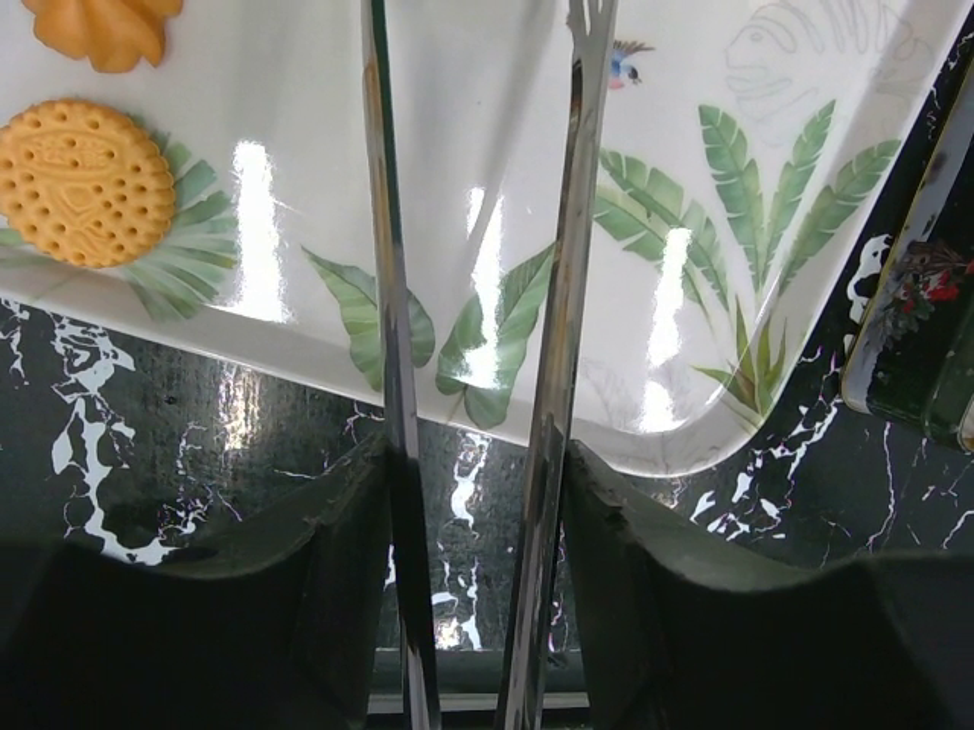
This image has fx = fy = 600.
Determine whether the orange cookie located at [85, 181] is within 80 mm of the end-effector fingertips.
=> Nope
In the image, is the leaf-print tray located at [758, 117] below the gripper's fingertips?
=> Nope
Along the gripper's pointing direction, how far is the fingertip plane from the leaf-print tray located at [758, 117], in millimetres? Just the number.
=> 124
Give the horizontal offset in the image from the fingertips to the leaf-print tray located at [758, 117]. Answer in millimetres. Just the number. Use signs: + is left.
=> -97
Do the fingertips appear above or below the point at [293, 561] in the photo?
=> Above
